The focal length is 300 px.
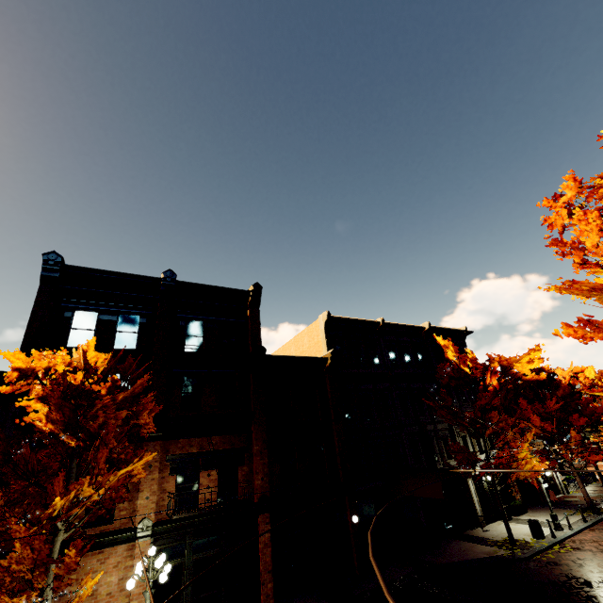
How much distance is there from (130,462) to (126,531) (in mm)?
3298

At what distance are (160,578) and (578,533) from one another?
74.0ft

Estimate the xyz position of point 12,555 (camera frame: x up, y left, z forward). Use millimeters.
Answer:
(-6751, 7677, 8016)

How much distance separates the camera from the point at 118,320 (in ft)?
49.1

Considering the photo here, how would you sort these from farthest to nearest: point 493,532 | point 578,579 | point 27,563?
point 493,532 > point 578,579 > point 27,563

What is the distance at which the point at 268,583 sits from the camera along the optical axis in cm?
1291

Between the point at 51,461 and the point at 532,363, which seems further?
the point at 532,363

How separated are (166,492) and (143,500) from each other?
907 millimetres

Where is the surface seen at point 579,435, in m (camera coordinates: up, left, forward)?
(-9.55, -19.80, 21.44)

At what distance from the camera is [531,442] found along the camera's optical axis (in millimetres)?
26859

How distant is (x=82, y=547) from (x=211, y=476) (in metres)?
4.89

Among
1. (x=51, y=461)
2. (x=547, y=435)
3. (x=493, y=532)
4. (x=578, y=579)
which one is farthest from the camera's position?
(x=547, y=435)

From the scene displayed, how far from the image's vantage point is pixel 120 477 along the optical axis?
401 inches

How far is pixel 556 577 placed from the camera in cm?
1305

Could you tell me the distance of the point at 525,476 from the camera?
16.8m

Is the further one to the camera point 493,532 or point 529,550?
point 493,532

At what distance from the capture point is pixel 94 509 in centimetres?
915

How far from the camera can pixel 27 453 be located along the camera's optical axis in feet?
29.8

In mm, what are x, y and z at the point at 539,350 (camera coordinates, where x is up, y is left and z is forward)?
(-2728, -13118, 16625)

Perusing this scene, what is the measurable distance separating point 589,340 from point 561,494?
30.7m

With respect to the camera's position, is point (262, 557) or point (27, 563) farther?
point (262, 557)

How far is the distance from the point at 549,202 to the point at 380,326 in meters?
12.6

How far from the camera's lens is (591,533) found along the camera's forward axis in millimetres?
17250
